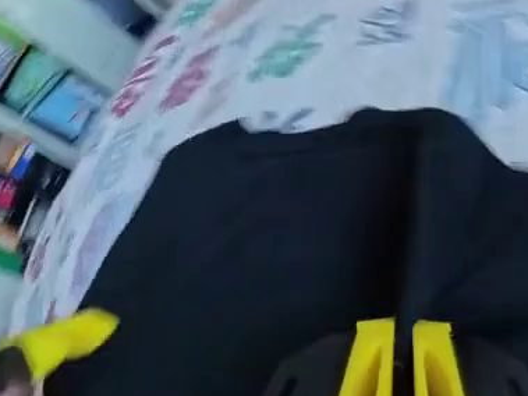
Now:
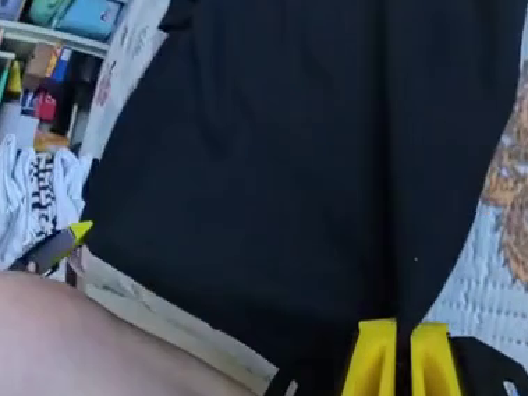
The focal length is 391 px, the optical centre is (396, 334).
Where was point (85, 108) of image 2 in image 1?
[41, 207]
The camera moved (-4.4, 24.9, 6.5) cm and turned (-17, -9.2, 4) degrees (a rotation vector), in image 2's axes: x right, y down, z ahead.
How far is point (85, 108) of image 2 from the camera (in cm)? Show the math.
Match in image 1: (41, 207)
Lens distortion: too large to triangulate
Estimated depth ≈ 180.3 cm
